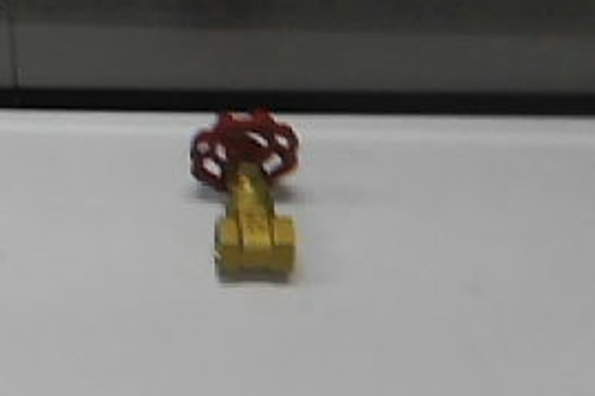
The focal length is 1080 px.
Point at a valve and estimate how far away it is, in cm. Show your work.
Position in the image: (248, 151)
Endpoints: (244, 113), (244, 273)
Apparent span = 273 - 113 = 160 px
Real span ≈ 7.6 cm
Depth = focal length * real span / apparent span = 1080 * 7.6 / 160 = 51.3 cm
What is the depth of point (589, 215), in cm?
52.9
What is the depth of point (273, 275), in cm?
49.1
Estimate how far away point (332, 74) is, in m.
0.57
